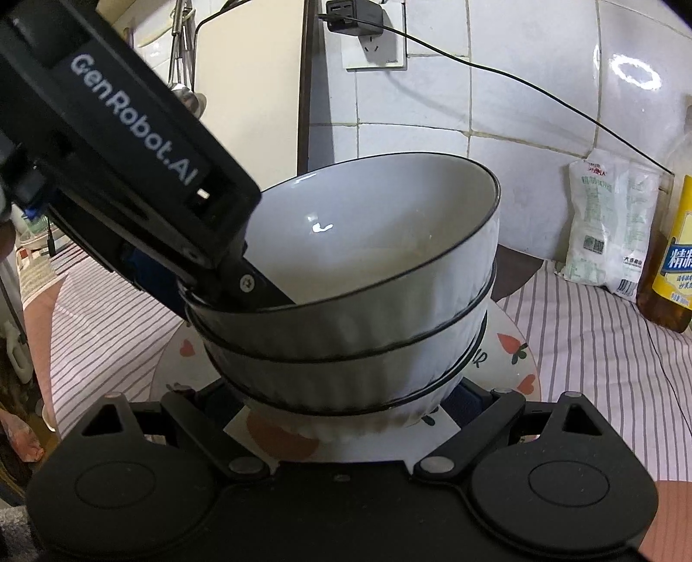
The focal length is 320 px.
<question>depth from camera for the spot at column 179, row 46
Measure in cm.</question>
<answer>41.1</answer>
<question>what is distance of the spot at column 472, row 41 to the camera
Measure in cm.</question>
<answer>25.7</answer>
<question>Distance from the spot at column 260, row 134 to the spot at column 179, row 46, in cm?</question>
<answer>32.2</answer>
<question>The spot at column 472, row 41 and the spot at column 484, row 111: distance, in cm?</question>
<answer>9.1</answer>
